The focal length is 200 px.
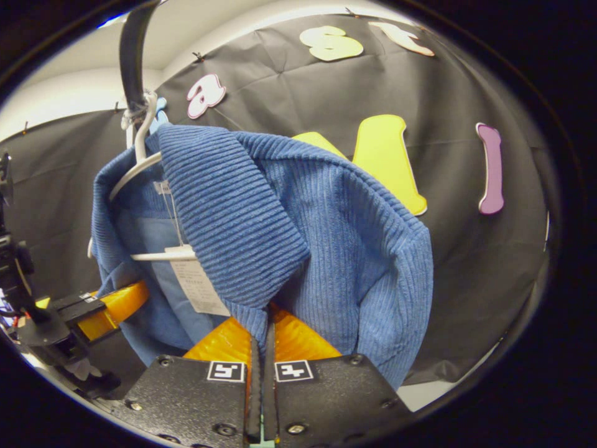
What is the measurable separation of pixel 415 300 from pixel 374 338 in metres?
0.038

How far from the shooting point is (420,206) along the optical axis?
43.6 cm

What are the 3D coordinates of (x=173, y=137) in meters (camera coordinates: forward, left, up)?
(0.095, 0.075, 0.063)

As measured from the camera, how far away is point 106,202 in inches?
5.19

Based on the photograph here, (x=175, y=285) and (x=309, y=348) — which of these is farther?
(x=175, y=285)

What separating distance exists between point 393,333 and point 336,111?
55.7 centimetres

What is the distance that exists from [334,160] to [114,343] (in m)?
1.418

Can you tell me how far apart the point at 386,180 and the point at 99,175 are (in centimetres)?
53.6

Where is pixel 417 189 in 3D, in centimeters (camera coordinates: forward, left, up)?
(43.1, -30.4, 9.7)

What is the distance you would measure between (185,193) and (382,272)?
122mm

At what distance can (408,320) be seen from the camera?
8.9 cm

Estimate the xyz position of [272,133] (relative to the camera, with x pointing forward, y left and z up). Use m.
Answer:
(0.526, 0.064, 0.301)

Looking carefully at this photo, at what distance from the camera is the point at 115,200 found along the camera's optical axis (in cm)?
14.6

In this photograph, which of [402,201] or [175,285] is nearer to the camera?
[175,285]

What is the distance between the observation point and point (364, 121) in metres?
0.439

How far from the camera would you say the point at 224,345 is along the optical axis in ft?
0.253

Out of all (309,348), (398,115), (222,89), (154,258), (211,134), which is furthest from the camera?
(222,89)

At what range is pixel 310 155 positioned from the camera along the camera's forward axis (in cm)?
10.0

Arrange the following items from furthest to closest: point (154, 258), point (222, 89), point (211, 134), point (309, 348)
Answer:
point (222, 89)
point (154, 258)
point (211, 134)
point (309, 348)

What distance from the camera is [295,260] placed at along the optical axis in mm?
109

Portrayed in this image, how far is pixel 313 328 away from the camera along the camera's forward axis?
111 mm

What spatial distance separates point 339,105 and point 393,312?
55.8 cm
